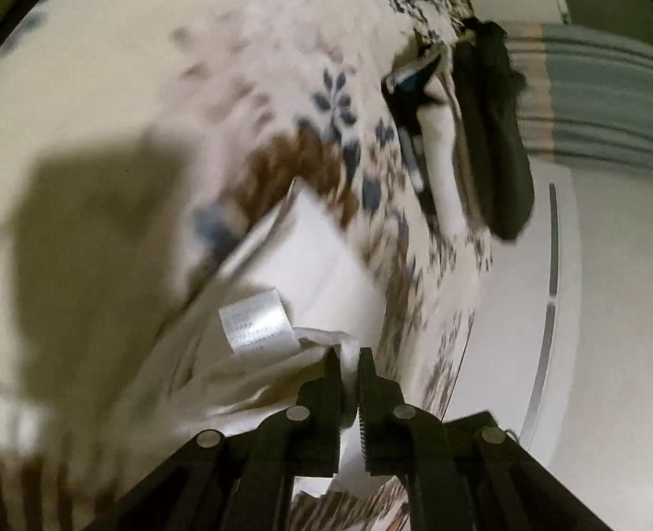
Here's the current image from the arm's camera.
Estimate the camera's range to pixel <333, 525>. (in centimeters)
34.0 cm
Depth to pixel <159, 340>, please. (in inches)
5.6 in
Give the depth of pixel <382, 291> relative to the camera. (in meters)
0.363 m
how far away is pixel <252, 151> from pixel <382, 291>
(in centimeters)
24.5 cm
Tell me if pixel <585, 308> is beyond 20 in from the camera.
yes
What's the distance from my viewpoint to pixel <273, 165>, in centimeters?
20.2 cm
